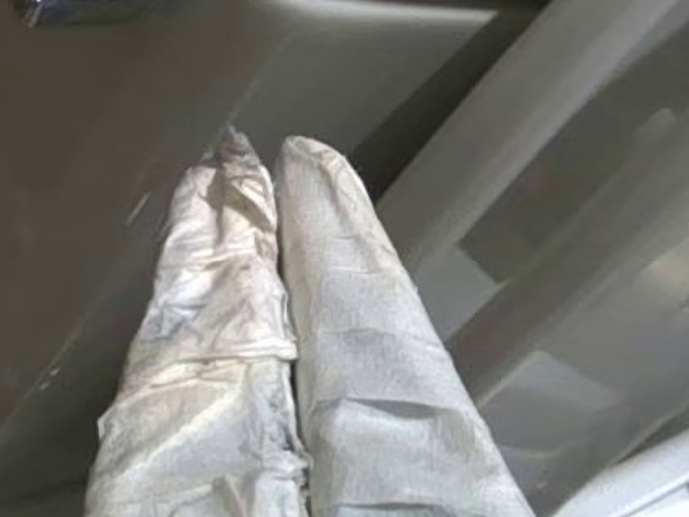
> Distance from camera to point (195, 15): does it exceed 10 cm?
Yes.
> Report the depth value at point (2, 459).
33.3 cm.
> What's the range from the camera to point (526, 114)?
19.0 cm.
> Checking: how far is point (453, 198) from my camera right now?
20.4 cm.
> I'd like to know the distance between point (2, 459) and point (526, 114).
22.2 cm.
